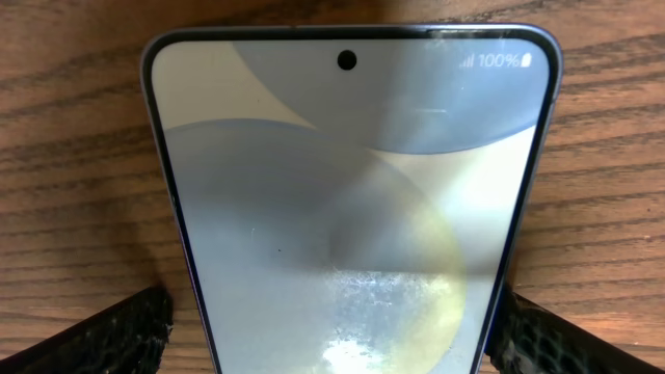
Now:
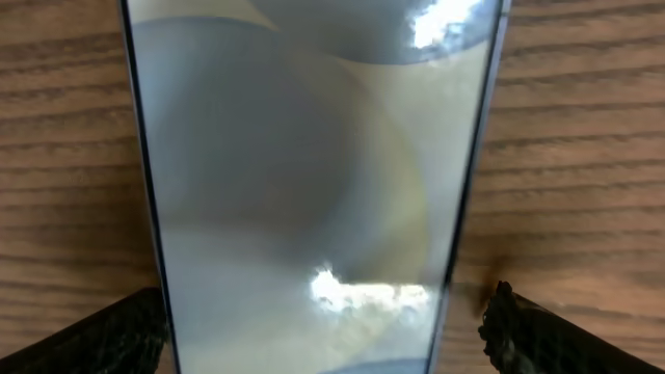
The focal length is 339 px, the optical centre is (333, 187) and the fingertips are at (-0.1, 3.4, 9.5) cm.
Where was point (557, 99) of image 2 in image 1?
[603, 161]
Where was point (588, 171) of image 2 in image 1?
[632, 226]
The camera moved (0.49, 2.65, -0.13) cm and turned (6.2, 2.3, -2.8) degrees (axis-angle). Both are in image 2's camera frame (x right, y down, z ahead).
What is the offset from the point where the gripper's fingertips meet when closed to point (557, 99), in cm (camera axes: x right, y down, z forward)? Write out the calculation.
Match in image 1: (603, 161)
Lens distortion: small
Corrected for the turn = (603, 161) rotated by (-6.2, -2.3, 2.8) degrees = (581, 210)
Disparity in y = 210 - 99 = 111 px
Pixels from centre = 210 - 187 = 23 px
Depth = (focal length * move down - pixels from centre * move ahead) / disparity = (339 * 2.65 - 23 * (-0.13)) / 111 = (898.35 - (-2.99)) / 111 = 901.34 / 111 = 8.1 cm
Right of the camera = (x - centre x) * depth / focal length = (557 - 333) * 8.1 / 339 = 5.4 cm
Down from the camera = (y - centre y) * depth / focal length = (99 - 187) * 8.1 / 339 = -2.1 cm
From the fingertips = (right, down, depth) - fingertips = (5.4, -2.1, 8.1) - (-0.1, 3.4, 9.5) = (5.5, -5.5, -1.4) cm
Would the fingertips close on that exact spot? no
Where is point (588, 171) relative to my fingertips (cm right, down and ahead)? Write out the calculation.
Match in image 1: (632, 226)
Lens distortion: small
Corrected for the turn = (632, 226) rotated by (-6.2, -2.3, 2.8) degrees = (611, 276)
Disparity in y = 276 - 171 = 105 px
Pixels from centre = 276 - 187 = 89 px
Depth = (focal length * move down - pixels from centre * move ahead) / disparity = (339 * 2.65 - 89 * (-0.13)) / 105 = (898.35 - (-11.57)) / 105 = 909.92 / 105 = 8.7 cm
Right of the camera = (x - centre x) * depth / focal length = (588 - 333) * 8.7 / 339 = 6.5 cm
Down from the camera = (y - centre y) * depth / focal length = (171 - 187) * 8.7 / 339 = -0.4 cm
From the fingertips = (right, down, depth) - fingertips = (6.5, -0.4, 8.7) - (-0.1, 3.4, 9.5) = (6.6, -3.8, -0.8) cm
Would the fingertips close on that exact spot? no
